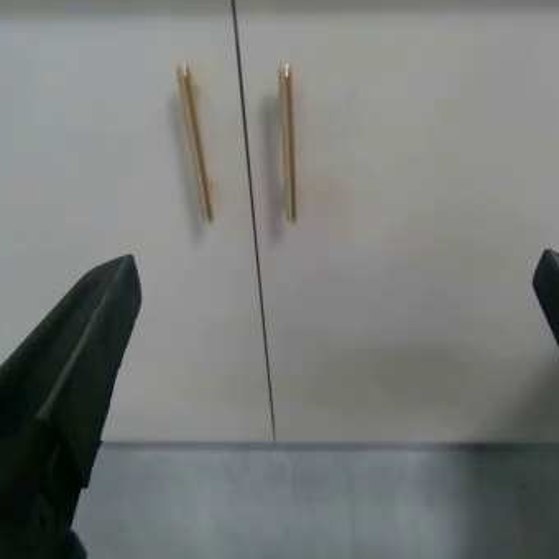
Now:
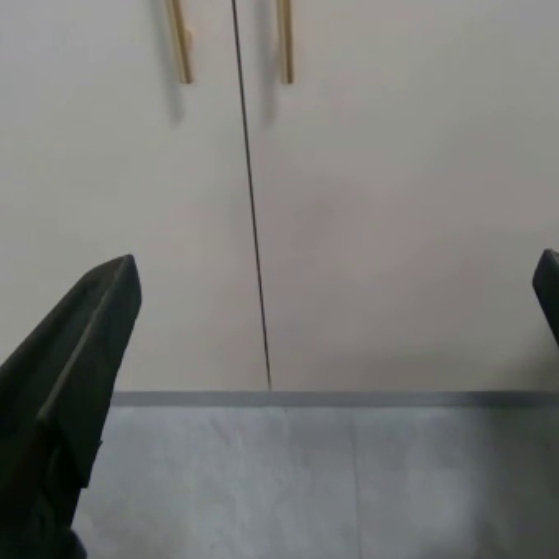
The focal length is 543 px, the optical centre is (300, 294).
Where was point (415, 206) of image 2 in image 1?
[400, 301]
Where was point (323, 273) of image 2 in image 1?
[321, 351]
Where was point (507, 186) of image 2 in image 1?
[478, 286]
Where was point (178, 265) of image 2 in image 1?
[195, 345]
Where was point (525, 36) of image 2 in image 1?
[488, 182]
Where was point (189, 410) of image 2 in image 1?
[201, 453]
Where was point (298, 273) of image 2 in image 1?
[299, 351]
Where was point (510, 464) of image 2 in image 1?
[490, 504]
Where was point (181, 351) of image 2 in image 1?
[196, 410]
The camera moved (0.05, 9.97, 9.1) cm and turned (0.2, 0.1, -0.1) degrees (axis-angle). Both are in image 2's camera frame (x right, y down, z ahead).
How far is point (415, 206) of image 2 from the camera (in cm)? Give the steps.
Match in image 1: (400, 301)
Lens distortion: small
With the camera's turn undone = (400, 301) rotated by (-0.2, -0.1, 0.1) degrees = (399, 303)
Parallax in y = 303 - 206 = 97 px
Pixels from centre = 303 - 294 = 9 px
Depth = (focal length * move down - pixels from centre * move ahead) / parallax = (543 * 9.97 - 9 * 9.1) / 97 = (5413.71 - 81.9) / 97 = 5331.81 / 97 = 55.0 cm
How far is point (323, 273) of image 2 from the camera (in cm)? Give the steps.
Match in image 1: (321, 351)
Lens distortion: small
With the camera's turn undone = (321, 351) rotated by (-0.2, -0.1, 0.1) degrees = (320, 353)
Parallax in y = 353 - 273 = 80 px
Pixels from centre = 353 - 294 = 59 px
Depth = (focal length * move down - pixels from centre * move ahead) / parallax = (543 * 9.97 - 59 * 9.1) / 80 = (5413.71 - 536.9) / 80 = 4876.81 / 80 = 61.0 cm
